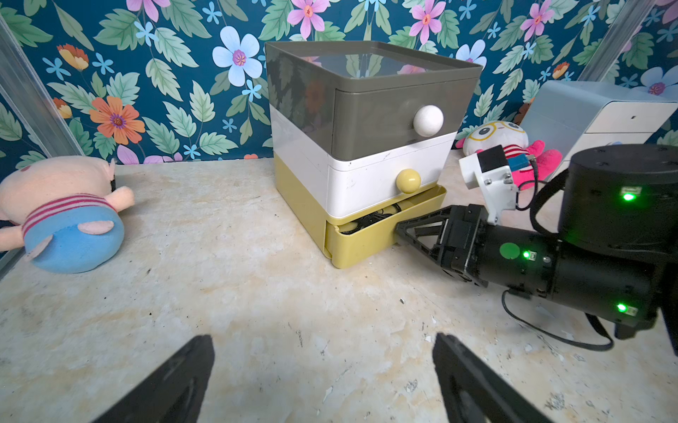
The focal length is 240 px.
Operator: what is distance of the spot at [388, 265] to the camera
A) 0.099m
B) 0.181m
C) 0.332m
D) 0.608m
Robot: C
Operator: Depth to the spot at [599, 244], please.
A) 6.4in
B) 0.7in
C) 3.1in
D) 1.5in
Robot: A
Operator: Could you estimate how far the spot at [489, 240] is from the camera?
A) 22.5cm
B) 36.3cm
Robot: A
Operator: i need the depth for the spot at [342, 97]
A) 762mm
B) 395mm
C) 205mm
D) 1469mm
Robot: C
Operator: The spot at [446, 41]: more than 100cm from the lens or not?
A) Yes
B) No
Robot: B
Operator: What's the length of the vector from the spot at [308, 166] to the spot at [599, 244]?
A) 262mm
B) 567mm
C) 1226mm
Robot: A
